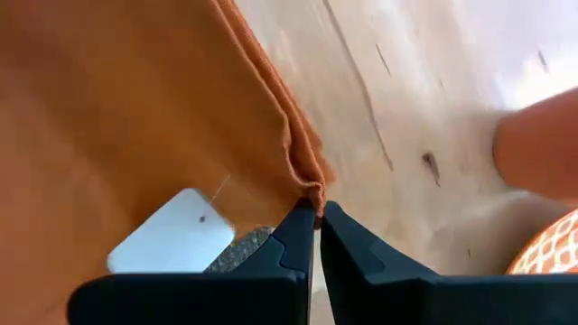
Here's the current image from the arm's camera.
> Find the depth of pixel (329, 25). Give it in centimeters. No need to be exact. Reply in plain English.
Its depth is about 17 cm.
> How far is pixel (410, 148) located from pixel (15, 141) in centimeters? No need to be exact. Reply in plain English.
Estimated: 21 cm.
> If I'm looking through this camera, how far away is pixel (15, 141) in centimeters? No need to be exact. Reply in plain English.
14 cm from the camera.
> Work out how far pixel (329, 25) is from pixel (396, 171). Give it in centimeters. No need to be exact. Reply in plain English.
I'd say 10 cm.
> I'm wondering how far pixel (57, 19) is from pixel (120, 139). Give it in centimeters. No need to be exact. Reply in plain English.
Roughly 6 cm.
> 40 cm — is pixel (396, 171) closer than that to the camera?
yes
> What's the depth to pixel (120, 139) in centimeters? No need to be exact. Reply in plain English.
Roughly 15 cm.
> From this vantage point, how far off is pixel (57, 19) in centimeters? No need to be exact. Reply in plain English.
About 14 cm from the camera.
